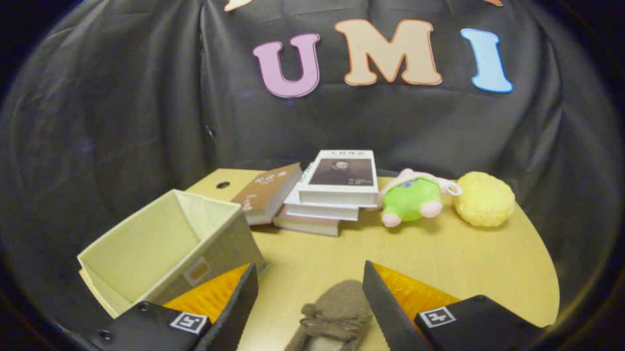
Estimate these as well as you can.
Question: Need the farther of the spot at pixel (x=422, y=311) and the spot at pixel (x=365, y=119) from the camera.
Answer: the spot at pixel (x=365, y=119)

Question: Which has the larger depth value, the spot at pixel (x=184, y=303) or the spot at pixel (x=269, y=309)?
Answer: the spot at pixel (x=269, y=309)

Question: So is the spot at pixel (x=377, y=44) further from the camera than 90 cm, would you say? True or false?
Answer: false

